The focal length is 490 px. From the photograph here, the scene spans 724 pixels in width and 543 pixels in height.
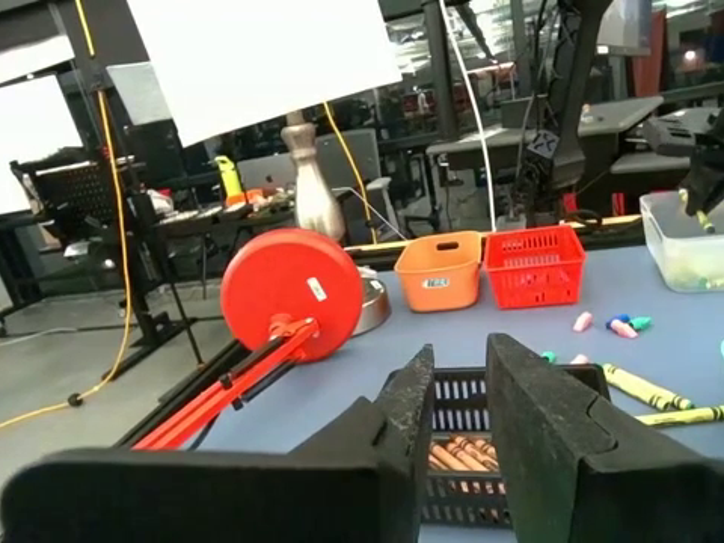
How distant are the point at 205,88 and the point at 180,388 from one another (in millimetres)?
299

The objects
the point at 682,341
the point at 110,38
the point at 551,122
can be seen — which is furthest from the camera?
the point at 110,38

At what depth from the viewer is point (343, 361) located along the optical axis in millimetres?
531

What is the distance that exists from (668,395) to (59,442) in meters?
2.394

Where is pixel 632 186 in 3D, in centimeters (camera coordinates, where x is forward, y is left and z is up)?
(92.9, -54.1, 17.1)

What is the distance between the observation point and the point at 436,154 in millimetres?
1141

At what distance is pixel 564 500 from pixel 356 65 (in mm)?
505

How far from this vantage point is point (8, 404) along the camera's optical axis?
2592 millimetres

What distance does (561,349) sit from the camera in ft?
1.494

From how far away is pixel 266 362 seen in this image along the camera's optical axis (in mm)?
433

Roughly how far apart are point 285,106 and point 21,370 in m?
3.247

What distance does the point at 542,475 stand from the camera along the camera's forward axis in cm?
6.6

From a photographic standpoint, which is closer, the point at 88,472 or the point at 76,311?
the point at 88,472

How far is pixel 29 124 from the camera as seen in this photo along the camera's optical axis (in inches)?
120.56

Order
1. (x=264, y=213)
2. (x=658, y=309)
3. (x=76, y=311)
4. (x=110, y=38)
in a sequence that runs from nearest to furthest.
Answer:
(x=658, y=309) → (x=264, y=213) → (x=110, y=38) → (x=76, y=311)

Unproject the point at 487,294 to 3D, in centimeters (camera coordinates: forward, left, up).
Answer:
(61.4, -16.2, -3.0)

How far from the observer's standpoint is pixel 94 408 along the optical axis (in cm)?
235.4

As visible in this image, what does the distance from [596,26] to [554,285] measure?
331 mm

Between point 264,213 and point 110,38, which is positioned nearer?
point 264,213

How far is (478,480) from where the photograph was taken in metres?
0.265

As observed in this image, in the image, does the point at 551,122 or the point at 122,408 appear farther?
the point at 122,408

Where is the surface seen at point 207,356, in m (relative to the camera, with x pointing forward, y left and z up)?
(2.620, 0.799, -0.446)

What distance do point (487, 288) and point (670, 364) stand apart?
0.861 ft
